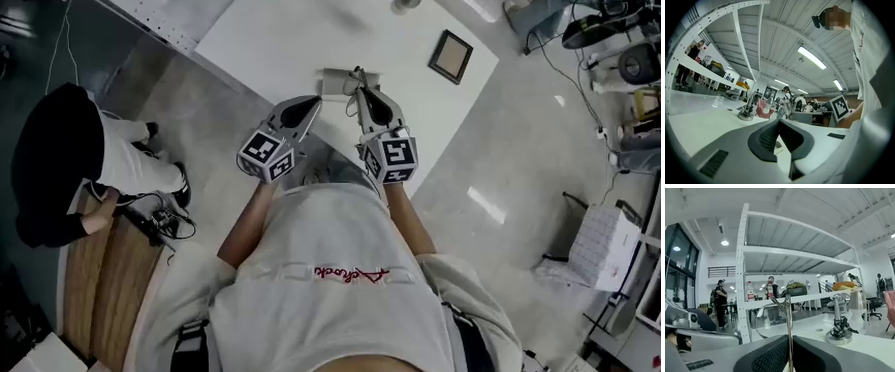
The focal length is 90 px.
Quick one: depth of the spot at pixel (779,234)?
About 111.8cm
Relative to the camera, is the spot at pixel (727,264) nearer than the spot at pixel (782,355)? (yes/no)
No
What is the distance between the camera and the spot at pixel (763,303)?
About 59.8cm
Judging by depth only, is the spot at pixel (726,250) nearer to the viewer than the spot at pixel (820,327)? (yes/no)
No
From where this photo was taken, how far away is the spot at pixel (743,315)?
About 53.3cm
How far are the spot at pixel (743,315) and the spot at pixel (820,327) from each other?
About 57.8cm
Can you measure the spot at pixel (779,234) to the spot at pixel (727,264)?
About 618.2cm
